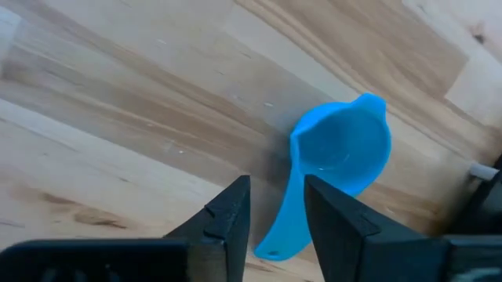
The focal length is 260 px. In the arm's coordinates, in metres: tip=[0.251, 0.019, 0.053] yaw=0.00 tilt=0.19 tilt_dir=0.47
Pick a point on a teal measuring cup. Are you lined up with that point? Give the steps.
Teal measuring cup: pixel (340, 134)
Going straight down, the gripper lands at: (255, 142)
Gap right in the image ≈ 0.057 m
Gap up in the image ≈ 0.006 m
Image right, in the arm's axes = (cos(yaw), sin(yaw)) = (cos(0.00), sin(0.00)) = (1.000, 0.000)
Image up, in the arm's axes = (-sin(yaw), cos(yaw)) = (0.000, 1.000)
Move = gap right * image right + gap up * image up = 0.057 * (1.000, 0.000) + 0.006 * (0.000, 1.000) = (0.057, 0.006) m
Goal = tip + move = (0.251, 0.019) + (0.057, 0.006) = (0.308, 0.025) m
Length of the move = sqrt(0.057^2 + 0.006^2) = 0.057 m
Lined up (within 0.02 m)? 0.057 >= 0.02, so no
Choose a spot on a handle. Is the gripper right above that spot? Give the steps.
Handle: pixel (286, 240)
Going straight down, the gripper lands at: (255, 142)
Gap right in the image ≈ 0.020 m
Gap up in the image ≈ -0.069 m
Image right, in the arm's axes = (cos(yaw), sin(yaw)) = (cos(0.00), sin(0.00)) = (1.000, 0.000)
Image up, in the arm's axes = (-sin(yaw), cos(yaw)) = (0.000, 1.000)
Move = gap right * image right + gap up * image up = 0.020 * (1.000, 0.000) + (-0.069) * (0.000, 1.000) = (0.020, -0.069) m
Goal = tip + move = (0.251, 0.019) + (0.020, -0.069) = (0.271, -0.050) m
Length of the move = sqrt(0.020^2 + (-0.069)^2) = 0.072 m
Lined up (within 0.02 m)? 0.072 >= 0.02, so no
